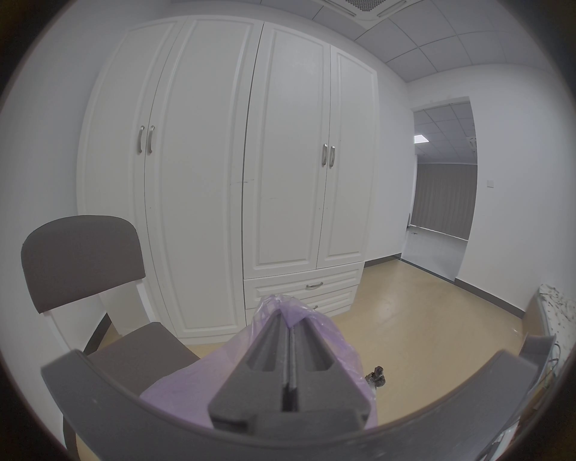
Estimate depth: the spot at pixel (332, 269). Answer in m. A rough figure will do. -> 0.90 m
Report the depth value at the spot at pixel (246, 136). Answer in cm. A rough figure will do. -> 56 cm
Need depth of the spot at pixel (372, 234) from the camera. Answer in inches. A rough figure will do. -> 70 in
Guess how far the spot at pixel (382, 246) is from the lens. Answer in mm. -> 1941 mm
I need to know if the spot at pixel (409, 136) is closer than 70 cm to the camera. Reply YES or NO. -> NO
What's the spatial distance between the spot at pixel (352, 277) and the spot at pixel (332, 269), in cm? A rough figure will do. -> 22 cm
